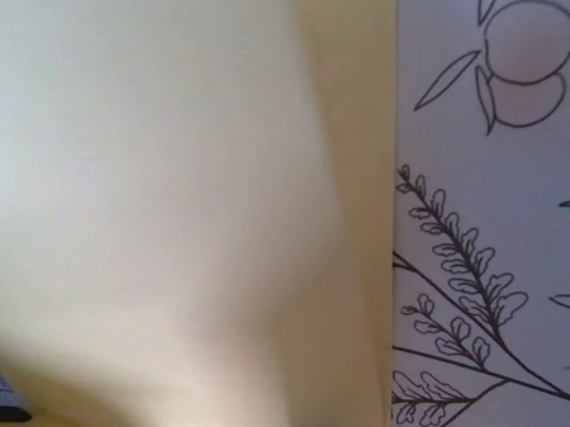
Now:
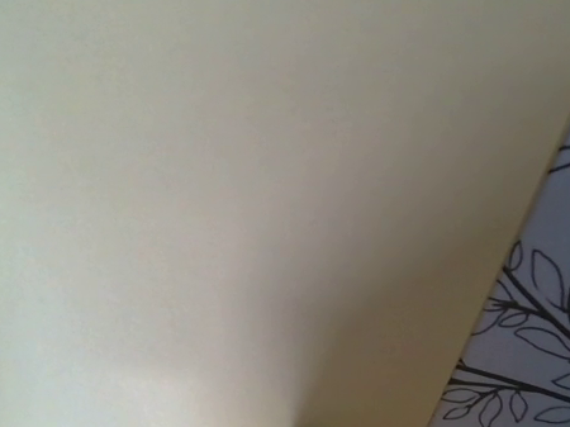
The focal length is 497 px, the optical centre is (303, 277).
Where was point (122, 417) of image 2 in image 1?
out of view
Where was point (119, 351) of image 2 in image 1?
out of view
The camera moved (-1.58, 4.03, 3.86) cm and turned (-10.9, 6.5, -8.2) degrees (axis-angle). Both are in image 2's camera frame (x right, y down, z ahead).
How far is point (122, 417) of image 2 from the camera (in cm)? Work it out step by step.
Match in image 1: out of view, so can't triangulate
Estimated depth ≈ 10.8 cm
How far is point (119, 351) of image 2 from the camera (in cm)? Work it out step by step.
Match in image 1: out of view, so can't triangulate
Estimated depth ≈ 9.9 cm
